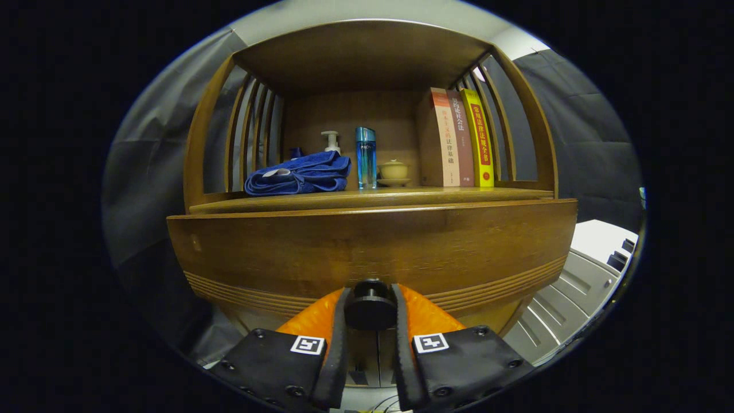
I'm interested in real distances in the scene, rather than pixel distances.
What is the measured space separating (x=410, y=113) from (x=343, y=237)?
1.783 feet

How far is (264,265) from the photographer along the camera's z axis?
0.504ft

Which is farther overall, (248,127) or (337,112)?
(337,112)

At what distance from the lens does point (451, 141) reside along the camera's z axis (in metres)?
0.35

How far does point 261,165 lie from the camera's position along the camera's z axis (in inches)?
16.10

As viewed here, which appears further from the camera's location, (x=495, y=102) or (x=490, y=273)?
(x=495, y=102)

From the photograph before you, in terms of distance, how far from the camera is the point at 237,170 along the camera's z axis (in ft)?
1.07

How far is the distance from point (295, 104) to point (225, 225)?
1.856 feet

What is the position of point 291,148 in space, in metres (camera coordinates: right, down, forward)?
(-0.239, -0.220, 0.486)

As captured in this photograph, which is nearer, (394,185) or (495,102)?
(495,102)

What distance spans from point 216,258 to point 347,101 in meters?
0.59

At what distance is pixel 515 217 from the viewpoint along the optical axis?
151 millimetres

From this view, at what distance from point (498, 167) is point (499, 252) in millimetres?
269

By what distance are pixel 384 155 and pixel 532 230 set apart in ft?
1.50

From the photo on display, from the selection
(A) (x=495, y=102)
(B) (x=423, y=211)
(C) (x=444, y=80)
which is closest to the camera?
(B) (x=423, y=211)

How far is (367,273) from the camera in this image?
15.6 centimetres

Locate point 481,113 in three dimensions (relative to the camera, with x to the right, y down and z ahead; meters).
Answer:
(0.250, -0.264, 0.314)

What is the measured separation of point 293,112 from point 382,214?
58.5 centimetres

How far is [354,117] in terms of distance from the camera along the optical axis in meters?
0.51

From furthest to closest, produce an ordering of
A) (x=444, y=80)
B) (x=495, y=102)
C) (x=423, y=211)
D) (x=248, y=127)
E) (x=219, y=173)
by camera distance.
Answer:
(x=219, y=173)
(x=444, y=80)
(x=248, y=127)
(x=495, y=102)
(x=423, y=211)

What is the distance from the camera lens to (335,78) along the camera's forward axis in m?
0.40

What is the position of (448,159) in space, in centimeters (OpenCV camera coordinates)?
(16.2, -13.5, 36.3)

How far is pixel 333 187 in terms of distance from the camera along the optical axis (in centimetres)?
31.2
